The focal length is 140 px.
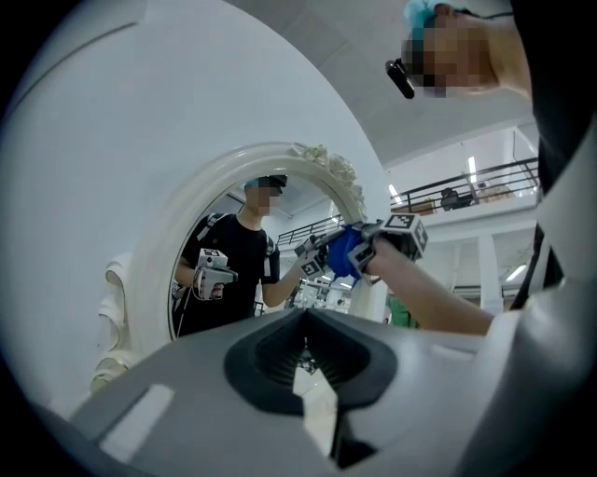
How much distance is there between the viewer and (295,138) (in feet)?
0.991

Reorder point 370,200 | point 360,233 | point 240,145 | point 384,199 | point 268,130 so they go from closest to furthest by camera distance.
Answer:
1. point 240,145
2. point 268,130
3. point 360,233
4. point 370,200
5. point 384,199

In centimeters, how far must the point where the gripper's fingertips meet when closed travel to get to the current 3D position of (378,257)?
19.8

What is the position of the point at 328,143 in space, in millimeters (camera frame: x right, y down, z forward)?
(83, -308, 402)

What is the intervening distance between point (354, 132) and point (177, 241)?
818 mm

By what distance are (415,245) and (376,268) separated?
8.5 cm

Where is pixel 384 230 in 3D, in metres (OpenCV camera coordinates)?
(0.161, -0.016, 0.255)

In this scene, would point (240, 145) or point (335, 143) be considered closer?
point (240, 145)

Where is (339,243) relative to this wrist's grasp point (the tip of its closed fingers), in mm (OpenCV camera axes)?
(93, -39, 277)

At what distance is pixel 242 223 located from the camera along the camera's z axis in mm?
655

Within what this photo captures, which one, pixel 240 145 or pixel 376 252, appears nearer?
pixel 240 145

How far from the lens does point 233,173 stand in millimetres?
200

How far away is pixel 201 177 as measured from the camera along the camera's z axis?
0.168 meters

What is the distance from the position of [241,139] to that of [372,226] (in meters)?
0.323

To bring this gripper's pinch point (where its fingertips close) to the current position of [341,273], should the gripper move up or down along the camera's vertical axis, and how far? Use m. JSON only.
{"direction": "down", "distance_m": 0.038}

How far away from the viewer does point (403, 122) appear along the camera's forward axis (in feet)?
7.440

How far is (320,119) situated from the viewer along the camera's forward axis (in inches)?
15.86

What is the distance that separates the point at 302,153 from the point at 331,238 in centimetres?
23.9

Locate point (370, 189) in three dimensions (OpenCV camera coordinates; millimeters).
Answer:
(300, -219, 572)

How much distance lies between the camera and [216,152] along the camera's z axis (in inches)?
7.46

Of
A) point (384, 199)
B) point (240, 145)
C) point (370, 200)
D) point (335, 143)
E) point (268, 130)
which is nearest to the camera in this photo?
point (240, 145)

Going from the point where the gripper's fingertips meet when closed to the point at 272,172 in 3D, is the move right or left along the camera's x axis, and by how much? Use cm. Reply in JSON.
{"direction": "left", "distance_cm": 7.0}

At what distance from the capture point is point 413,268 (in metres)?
0.198

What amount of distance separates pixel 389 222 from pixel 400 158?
14.639 ft

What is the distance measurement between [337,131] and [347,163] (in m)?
0.230

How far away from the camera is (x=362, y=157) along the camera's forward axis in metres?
0.581

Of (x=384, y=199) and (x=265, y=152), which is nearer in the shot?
(x=265, y=152)
